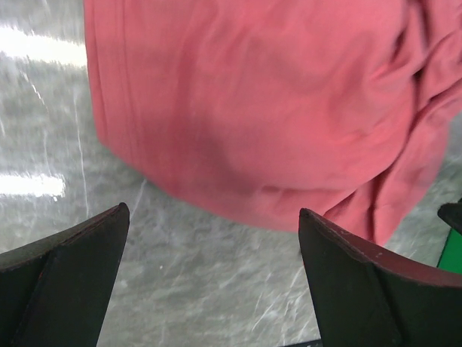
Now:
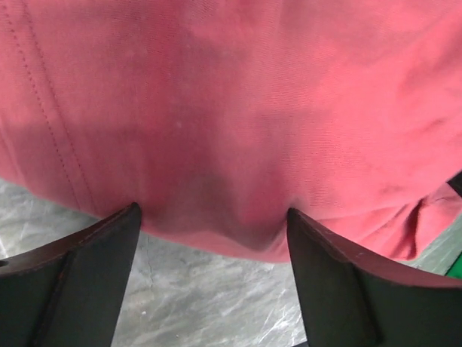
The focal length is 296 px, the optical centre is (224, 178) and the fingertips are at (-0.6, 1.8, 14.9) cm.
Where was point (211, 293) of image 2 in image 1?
[211, 261]
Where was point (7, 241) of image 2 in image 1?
[88, 186]
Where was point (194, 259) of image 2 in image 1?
[199, 226]
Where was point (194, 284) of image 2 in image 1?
[198, 248]
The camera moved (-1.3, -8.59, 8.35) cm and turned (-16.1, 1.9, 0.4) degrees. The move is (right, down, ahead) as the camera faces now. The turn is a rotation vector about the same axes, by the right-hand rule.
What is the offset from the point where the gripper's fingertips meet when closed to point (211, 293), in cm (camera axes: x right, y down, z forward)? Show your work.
Same point in image 1: (211, 261)
Lens distortion: small
Without the rotation = (211, 261) rotated by (16.1, -1.9, -0.4) degrees = (202, 176)
Disparity in y = 176 - 293 = -117 px
Pixels from centre = 176 - 178 = -2 px
Depth = (focal length * move down - pixels from centre * move ahead) / disparity = (296 * (-8.59) - (-2) * 8.35) / (-117) = (-2542.64 - (-16.7)) / (-117) = -2525.94 / (-117) = 21.6 cm
Right of the camera = (x - centre x) * depth / focal length = (211 - 224) * 21.6 / 296 = -0.9 cm
Down from the camera = (y - centre y) * depth / focal length = (293 - 178) * 21.6 / 296 = 8.4 cm
From the fingertips = (right, down, depth) - fingertips = (-0.9, 8.4, 21.6) - (-0.6, 1.8, 14.9) = (-0.3, 6.6, 6.7) cm
Is that point where the fingertips would close? no
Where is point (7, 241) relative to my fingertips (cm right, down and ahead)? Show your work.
Same point in image 1: (88, 186)
Lens distortion: small
Without the rotation = (88, 186) rotated by (16.1, -1.9, -0.4) degrees = (71, 102)
Disparity in y = 102 - 241 = -139 px
Pixels from centre = 102 - 178 = -76 px
Depth = (focal length * move down - pixels from centre * move ahead) / disparity = (296 * (-8.59) - (-76) * 8.35) / (-139) = (-2542.64 - (-634.6)) / (-139) = -1908.04 / (-139) = 13.7 cm
Right of the camera: about -10.2 cm
Down from the camera: about 2.9 cm
From the fingertips = (right, down, depth) - fingertips = (-10.2, 2.9, 13.7) - (-0.6, 1.8, 14.9) = (-9.6, 1.1, -1.2) cm
Is that point where the fingertips would close? no
